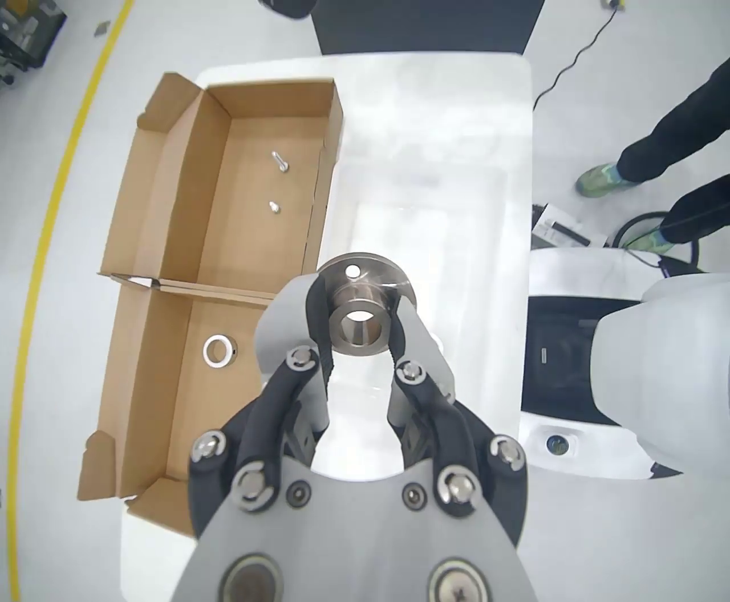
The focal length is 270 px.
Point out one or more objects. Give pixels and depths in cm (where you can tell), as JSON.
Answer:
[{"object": "adjoining box", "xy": [251, 114], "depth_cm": 45.2}, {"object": "flanged metal bushing", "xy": [365, 277], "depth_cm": 13.1}, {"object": "pale ring", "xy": [220, 350]}]

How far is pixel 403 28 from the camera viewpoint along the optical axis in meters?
0.86

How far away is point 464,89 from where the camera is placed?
1.342 ft

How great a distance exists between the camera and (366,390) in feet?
1.25

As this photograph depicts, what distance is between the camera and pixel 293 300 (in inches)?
4.27

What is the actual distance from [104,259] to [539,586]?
1.63 metres

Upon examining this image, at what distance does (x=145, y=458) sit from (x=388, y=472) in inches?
14.19

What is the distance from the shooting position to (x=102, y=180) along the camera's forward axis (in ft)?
4.43

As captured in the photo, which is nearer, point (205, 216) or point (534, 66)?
point (205, 216)

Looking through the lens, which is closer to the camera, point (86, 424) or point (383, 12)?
point (383, 12)

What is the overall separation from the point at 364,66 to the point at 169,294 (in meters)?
0.48

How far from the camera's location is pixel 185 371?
430 millimetres

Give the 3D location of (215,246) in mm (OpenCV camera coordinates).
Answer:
(-231, -97, 445)

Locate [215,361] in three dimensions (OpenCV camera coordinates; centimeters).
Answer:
(-21.6, 8.7, 41.6)

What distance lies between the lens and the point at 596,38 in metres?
1.10

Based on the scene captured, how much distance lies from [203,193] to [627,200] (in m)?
1.46

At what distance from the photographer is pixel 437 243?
39.1 centimetres

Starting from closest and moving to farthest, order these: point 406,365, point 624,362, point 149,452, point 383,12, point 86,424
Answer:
point 406,365 < point 624,362 < point 149,452 < point 383,12 < point 86,424
